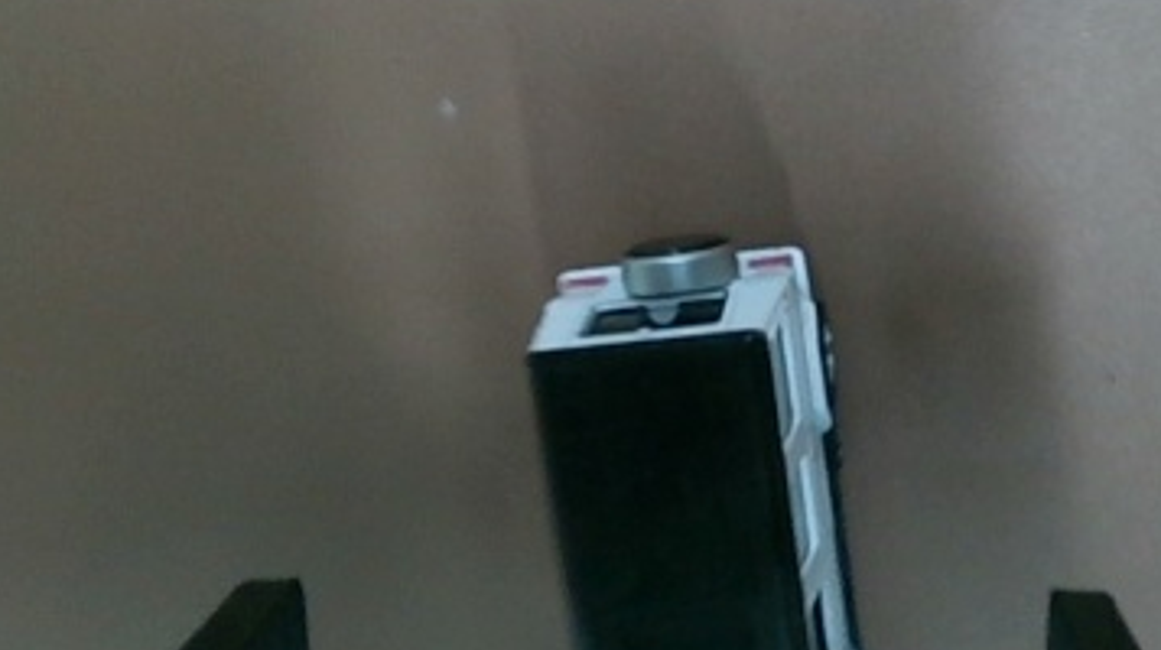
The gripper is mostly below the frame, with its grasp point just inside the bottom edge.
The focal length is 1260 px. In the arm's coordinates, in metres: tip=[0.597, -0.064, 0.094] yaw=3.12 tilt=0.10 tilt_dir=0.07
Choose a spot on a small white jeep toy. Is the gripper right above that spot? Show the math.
Small white jeep toy: at (691, 580)
Spot straight below the gripper: (730, 497)
Gap right in the picture: about -0.007 m
Gap up in the picture: about -0.015 m
Picture right, in the arm's axes = (cos(yaw), sin(yaw)) = (cos(3.12), sin(3.12)) = (-1.000, 0.022)
Picture up, in the arm's axes = (-sin(yaw), cos(yaw)) = (-0.022, -1.000)
Move = gap right * picture right + gap up * picture up = -0.007 * (-1.000, 0.022) + (-0.015) * (-0.022, -1.000) = (0.007, 0.015) m
Goal = tip + move = (0.597, -0.064) + (0.007, 0.015) = (0.604, -0.049) m
Distance to move = sqrt(0.007^2 + 0.015^2) = 0.017 m
Lined up (within 0.02 m)? 0.017 < 0.02, so yes
